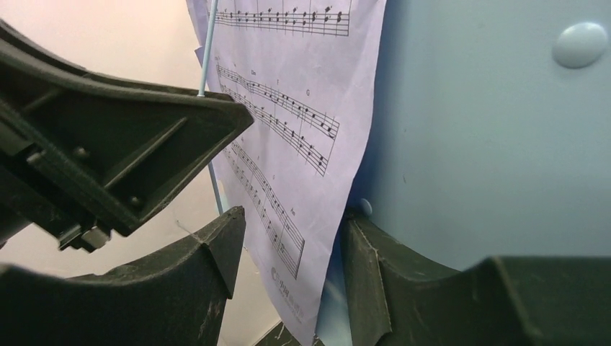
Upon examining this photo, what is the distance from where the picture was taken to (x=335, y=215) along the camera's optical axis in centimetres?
12.0

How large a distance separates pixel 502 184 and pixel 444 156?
0.018m

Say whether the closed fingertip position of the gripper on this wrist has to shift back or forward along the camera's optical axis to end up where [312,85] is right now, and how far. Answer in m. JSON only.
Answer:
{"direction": "back", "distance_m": 0.018}

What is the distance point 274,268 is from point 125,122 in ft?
0.325

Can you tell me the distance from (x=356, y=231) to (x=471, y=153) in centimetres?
4.4

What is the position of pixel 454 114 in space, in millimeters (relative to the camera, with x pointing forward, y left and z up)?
(88, -42, 17)

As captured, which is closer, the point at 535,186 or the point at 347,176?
the point at 535,186

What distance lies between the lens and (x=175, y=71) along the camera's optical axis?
0.508 meters

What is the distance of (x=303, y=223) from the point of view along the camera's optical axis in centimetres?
13.8

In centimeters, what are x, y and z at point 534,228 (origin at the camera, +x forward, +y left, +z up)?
(7.9, -5.9, -1.3)

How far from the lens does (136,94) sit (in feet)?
0.443

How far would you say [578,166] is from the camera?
0.221 ft

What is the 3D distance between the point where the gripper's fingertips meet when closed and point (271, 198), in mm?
25

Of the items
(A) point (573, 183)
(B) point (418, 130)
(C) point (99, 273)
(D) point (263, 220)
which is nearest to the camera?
(A) point (573, 183)

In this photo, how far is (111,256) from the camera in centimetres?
54.8

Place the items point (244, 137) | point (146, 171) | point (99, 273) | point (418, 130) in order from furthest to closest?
point (99, 273)
point (244, 137)
point (146, 171)
point (418, 130)

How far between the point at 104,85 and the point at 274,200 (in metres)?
0.093

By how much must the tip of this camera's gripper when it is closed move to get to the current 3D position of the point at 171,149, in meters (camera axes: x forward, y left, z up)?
(0.004, 0.059, 0.031)

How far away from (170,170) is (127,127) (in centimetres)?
2.8

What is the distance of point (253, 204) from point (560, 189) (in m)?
0.160

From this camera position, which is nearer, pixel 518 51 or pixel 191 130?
pixel 518 51

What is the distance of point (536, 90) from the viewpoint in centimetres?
7.0

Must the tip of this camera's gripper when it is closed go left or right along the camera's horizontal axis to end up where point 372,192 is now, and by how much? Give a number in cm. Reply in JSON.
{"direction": "right", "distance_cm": 3.5}

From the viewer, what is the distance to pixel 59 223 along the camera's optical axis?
0.127m

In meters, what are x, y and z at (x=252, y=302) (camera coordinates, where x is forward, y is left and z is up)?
(0.727, 0.125, -0.294)

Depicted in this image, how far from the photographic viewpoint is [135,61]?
1.570 ft

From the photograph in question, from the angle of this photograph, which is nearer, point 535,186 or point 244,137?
point 535,186
